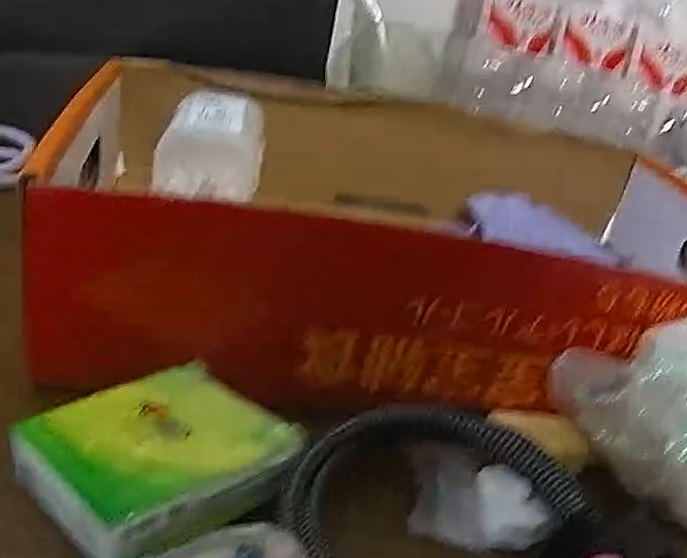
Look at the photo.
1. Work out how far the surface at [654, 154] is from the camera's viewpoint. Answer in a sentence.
The surface at [654, 154] sits about 59.9cm away.
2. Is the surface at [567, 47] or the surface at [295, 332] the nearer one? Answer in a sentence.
The surface at [295, 332] sits closer.
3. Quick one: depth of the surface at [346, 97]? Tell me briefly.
Approximately 43.1cm.
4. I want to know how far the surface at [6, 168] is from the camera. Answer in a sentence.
It's roughly 40.2cm from the lens.
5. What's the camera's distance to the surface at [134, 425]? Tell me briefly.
Roughly 19.6cm from the viewpoint.
